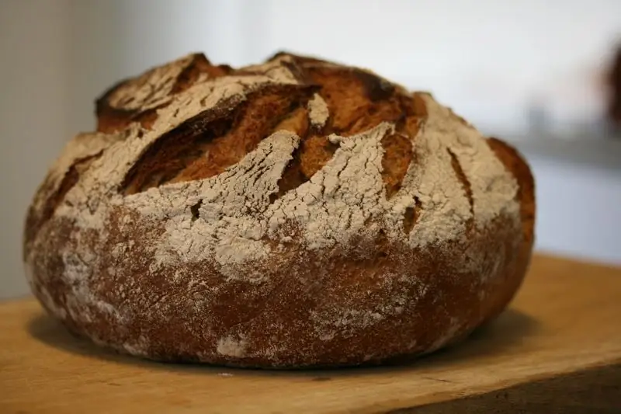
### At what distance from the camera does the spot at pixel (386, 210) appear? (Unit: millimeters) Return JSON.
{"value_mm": 590}

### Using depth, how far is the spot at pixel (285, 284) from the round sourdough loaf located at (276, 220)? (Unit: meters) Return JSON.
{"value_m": 0.03}

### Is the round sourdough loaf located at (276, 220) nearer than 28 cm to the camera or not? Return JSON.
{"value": false}

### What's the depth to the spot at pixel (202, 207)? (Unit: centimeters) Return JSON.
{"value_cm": 58}

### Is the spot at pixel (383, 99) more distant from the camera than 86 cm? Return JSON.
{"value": false}

